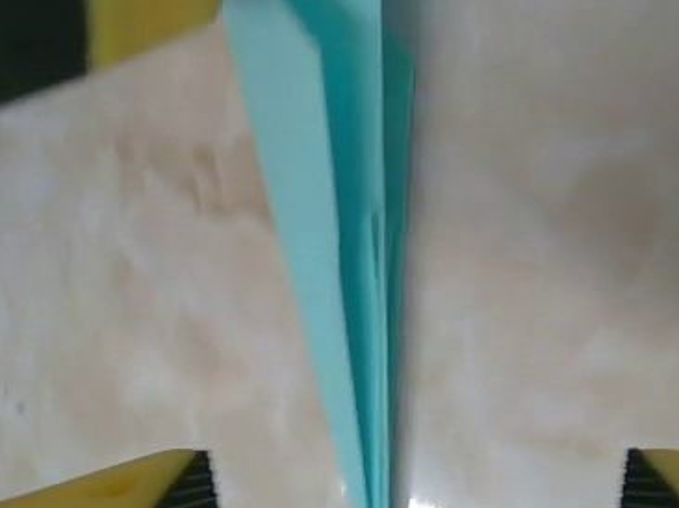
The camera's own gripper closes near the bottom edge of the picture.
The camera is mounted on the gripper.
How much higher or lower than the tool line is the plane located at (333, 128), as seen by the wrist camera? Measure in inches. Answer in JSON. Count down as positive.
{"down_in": -0.3}
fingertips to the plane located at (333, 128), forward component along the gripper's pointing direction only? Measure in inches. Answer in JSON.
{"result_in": 4.4}
